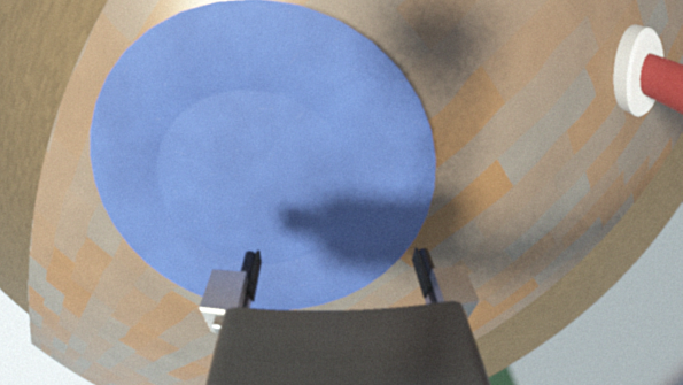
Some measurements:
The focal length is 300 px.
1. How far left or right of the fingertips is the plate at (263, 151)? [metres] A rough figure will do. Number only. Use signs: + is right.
-0.05
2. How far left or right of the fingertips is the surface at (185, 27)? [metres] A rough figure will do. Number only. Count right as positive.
-0.08
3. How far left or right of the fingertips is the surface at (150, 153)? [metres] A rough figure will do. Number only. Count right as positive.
-0.13
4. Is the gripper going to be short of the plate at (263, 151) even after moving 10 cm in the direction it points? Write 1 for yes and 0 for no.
0
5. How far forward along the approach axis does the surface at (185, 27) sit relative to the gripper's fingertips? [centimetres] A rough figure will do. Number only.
5
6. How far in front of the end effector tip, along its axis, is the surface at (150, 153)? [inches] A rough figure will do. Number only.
2
